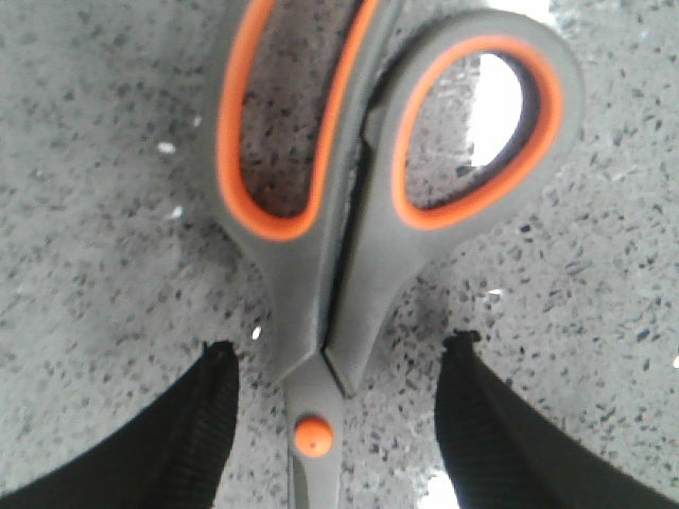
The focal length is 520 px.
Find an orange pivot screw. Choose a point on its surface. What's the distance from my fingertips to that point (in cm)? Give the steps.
Where the fingertips would meet: at (338, 381), depth ≈ 11.6 cm
Orange pivot screw: at (312, 436), depth ≈ 13.9 cm
Forward = object depth − fingertip depth = 13.9 − 11.6 = 2.3 cm
Right of the fingertips ≈ -0.7 cm
Down from the fingertips ≈ 2.1 cm
Straight-line distance = √(forward² + right² + down²) = √(2.3² + (-0.7)² + 2.1²) = 3.2 cm
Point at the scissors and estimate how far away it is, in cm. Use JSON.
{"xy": [349, 266], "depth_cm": 12.6}
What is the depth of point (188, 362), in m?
0.146
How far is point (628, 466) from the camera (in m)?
0.145
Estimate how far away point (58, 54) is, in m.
0.125
